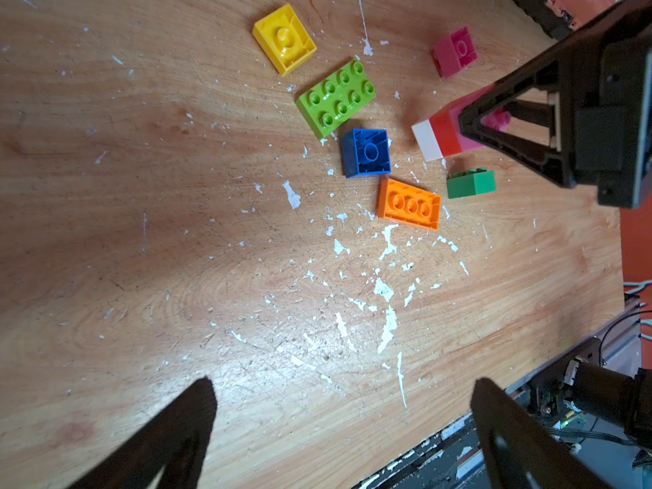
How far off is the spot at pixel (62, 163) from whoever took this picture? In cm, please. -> It's about 15.1 centimetres away.
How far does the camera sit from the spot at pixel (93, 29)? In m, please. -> 0.154 metres from the camera.
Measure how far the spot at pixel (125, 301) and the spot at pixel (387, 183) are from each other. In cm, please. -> Approximately 19.3 centimetres.
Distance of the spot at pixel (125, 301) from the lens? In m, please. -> Maybe 0.164 metres.
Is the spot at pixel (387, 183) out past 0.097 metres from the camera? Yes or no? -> yes
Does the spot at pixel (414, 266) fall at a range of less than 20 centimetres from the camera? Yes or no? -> no
